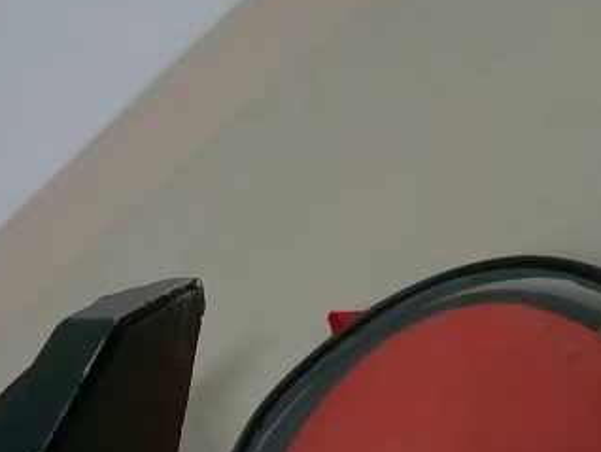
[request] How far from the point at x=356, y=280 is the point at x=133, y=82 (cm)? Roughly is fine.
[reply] 40
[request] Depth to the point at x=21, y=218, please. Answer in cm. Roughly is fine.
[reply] 64
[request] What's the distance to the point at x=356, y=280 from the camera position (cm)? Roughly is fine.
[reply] 29
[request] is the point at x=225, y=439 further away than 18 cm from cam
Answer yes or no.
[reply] yes
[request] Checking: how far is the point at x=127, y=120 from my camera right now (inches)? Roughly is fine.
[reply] 24
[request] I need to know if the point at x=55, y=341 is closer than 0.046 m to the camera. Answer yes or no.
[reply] no
